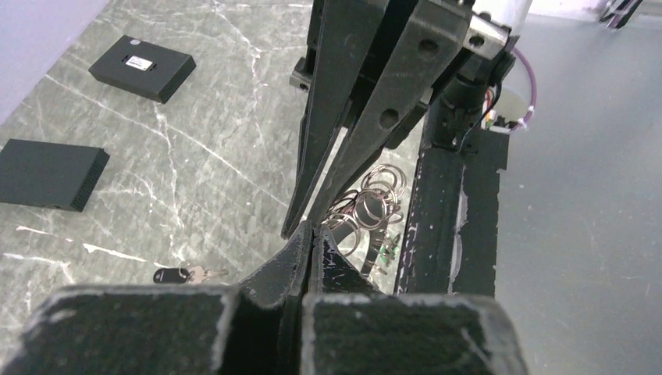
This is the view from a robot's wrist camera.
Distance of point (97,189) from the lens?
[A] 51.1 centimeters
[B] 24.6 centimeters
A

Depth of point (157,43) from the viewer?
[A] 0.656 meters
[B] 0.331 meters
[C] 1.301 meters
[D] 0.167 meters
A

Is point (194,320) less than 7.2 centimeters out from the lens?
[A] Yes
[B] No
A

